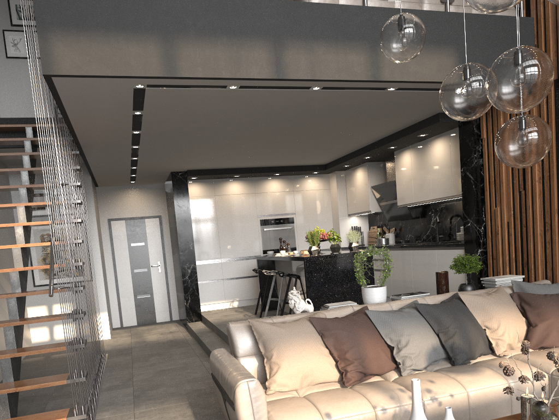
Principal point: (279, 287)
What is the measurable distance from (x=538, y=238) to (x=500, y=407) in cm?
239

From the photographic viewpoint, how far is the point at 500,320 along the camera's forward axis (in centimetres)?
363

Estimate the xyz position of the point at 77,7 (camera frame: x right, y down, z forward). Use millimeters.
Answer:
(-1410, -1958, 3341)

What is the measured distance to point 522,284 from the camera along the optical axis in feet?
13.2

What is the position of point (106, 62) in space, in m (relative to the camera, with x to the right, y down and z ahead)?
(-1.24, -1.61, 3.42)

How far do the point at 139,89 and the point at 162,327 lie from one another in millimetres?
5479

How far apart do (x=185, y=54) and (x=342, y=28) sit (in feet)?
4.36

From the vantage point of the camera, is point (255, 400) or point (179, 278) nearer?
point (255, 400)

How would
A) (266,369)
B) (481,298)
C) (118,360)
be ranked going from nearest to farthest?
1. (266,369)
2. (481,298)
3. (118,360)

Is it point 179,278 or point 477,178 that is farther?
point 179,278

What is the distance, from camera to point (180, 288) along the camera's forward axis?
8.52 m

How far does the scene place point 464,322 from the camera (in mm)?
3534

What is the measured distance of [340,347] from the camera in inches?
128

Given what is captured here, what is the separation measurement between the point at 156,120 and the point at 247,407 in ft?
10.7

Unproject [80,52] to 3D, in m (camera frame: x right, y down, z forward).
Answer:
(-1.40, -1.65, 3.36)

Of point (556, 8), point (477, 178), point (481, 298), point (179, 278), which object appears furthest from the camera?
point (179, 278)

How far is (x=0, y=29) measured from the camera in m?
7.17

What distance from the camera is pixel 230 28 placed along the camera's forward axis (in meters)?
3.67

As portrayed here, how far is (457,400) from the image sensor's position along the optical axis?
117 inches

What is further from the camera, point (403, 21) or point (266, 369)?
point (266, 369)

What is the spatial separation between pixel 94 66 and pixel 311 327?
240cm

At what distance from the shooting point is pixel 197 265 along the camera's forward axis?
8.42 metres

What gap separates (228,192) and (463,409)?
638 cm
